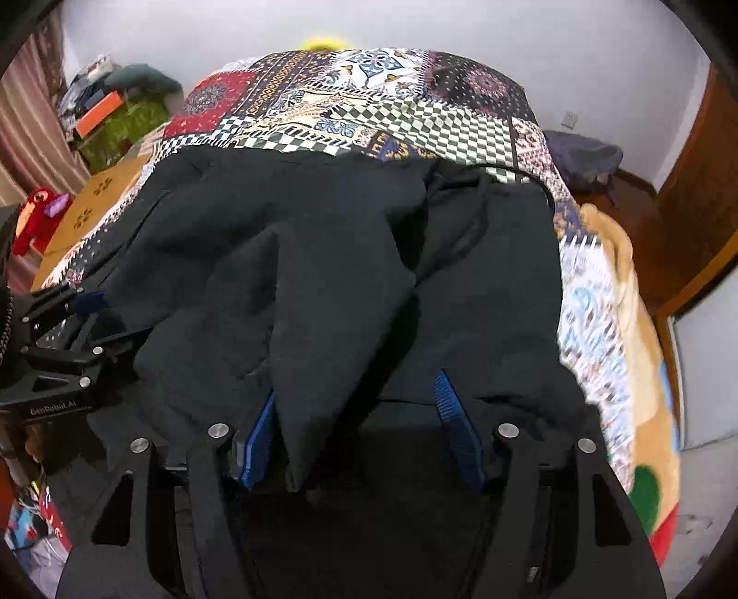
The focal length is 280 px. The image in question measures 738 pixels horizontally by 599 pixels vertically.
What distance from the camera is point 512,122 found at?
0.382m

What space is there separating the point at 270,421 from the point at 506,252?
16.7cm

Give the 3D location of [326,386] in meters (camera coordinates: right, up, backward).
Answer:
(-0.012, -0.029, -0.096)

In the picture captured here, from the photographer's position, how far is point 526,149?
0.349m

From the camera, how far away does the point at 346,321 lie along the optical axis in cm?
11.0

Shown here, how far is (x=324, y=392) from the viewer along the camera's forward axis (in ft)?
0.312

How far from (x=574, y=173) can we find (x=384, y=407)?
133.5cm

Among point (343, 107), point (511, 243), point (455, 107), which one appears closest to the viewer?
point (511, 243)

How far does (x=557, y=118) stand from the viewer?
0.950 m

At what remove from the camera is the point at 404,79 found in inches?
16.23

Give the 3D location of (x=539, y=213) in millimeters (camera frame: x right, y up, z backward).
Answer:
(147, 75, -188)

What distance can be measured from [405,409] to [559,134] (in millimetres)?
1441

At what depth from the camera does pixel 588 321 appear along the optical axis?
0.143 m

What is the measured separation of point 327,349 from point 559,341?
14.0 centimetres

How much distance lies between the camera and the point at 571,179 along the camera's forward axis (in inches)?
35.15

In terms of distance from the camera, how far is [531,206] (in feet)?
0.644

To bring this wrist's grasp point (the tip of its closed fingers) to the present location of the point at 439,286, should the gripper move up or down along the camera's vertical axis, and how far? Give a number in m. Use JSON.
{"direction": "up", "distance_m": 0.047}

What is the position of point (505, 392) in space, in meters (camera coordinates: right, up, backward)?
(0.061, -0.037, -0.104)

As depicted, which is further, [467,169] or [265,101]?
[265,101]

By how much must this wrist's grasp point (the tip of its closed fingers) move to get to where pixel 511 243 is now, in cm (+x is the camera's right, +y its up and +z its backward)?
(10.3, 7.9, -4.2)

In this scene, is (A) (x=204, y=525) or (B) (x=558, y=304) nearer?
(A) (x=204, y=525)

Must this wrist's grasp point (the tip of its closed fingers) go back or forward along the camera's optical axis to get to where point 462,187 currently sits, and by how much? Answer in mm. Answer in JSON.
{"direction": "forward", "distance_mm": 105}

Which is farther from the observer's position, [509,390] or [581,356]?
[581,356]

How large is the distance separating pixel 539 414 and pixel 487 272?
0.291ft

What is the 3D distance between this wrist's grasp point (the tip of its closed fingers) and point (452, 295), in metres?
0.069

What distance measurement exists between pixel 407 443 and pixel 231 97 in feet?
2.073

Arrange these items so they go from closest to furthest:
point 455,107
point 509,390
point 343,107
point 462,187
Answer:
1. point 509,390
2. point 462,187
3. point 343,107
4. point 455,107
